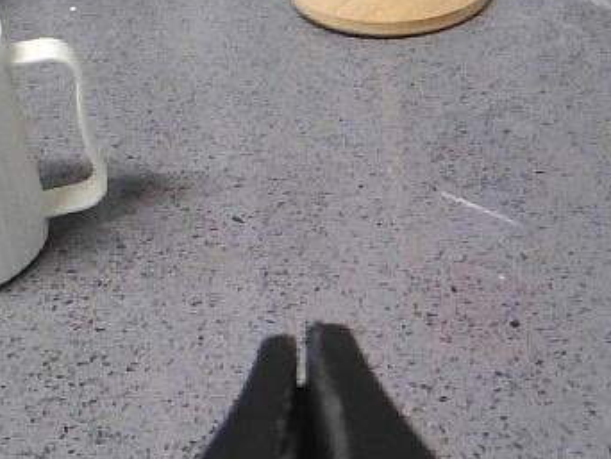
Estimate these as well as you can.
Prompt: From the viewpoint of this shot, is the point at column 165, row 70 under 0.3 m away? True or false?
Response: false

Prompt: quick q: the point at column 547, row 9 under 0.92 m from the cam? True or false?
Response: true

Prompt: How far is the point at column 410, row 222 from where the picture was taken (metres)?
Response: 0.371

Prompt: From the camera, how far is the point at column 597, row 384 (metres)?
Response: 0.298

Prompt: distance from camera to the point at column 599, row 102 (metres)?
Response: 0.437

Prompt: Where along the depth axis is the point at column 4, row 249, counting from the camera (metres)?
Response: 0.346

